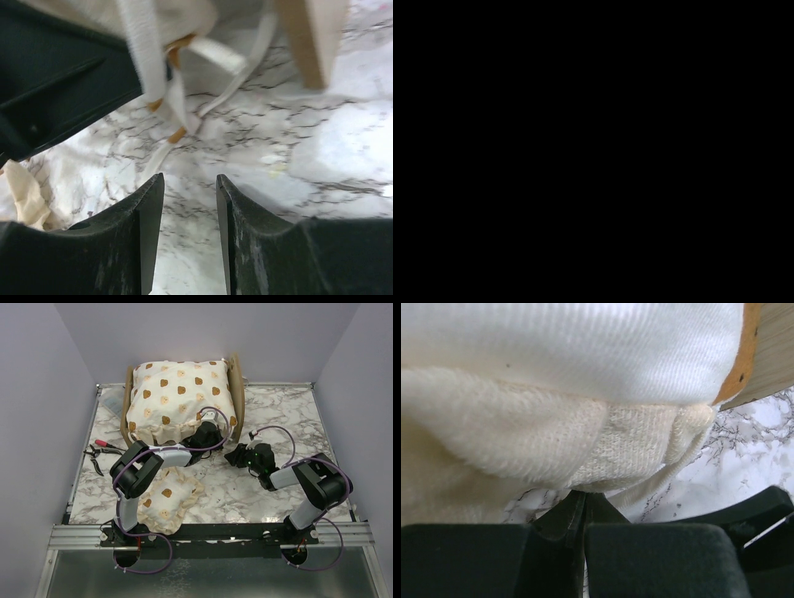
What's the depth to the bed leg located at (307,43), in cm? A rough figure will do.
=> 10
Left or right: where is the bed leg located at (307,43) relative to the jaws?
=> right
